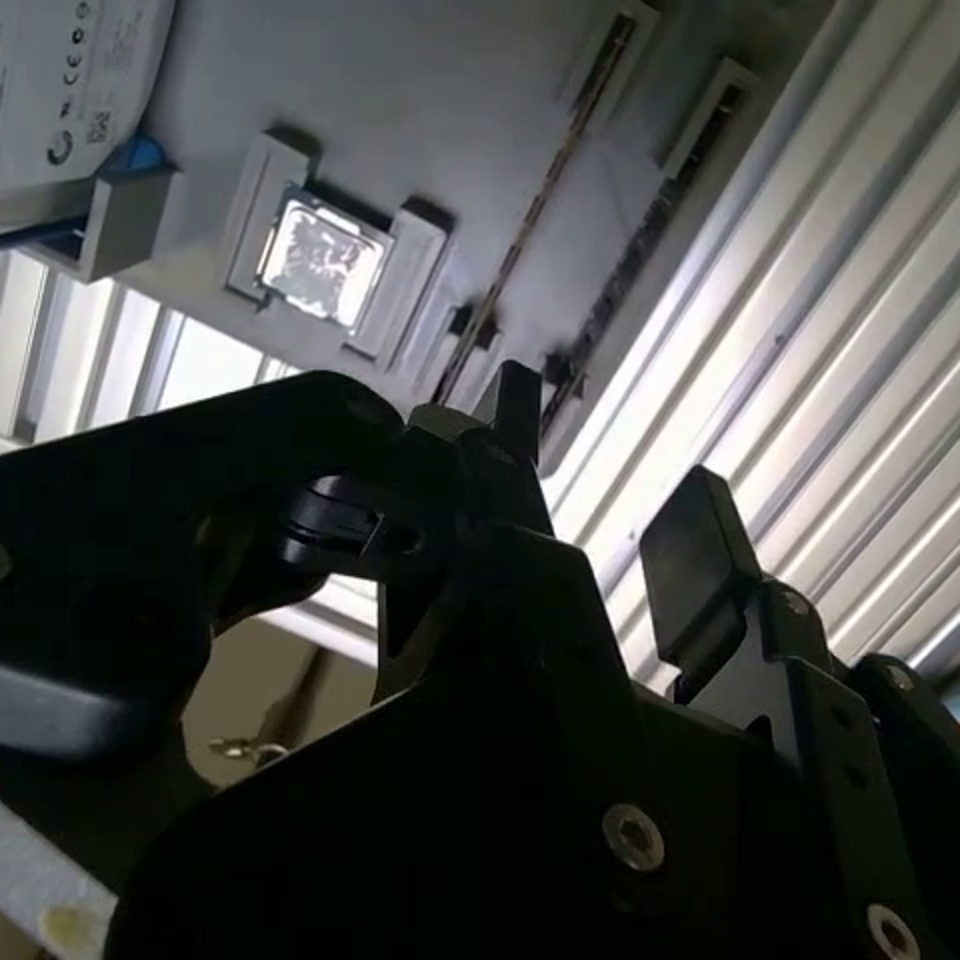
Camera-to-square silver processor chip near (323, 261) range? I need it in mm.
It's 259mm away.

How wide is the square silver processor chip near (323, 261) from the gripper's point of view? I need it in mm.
Close to 36mm.

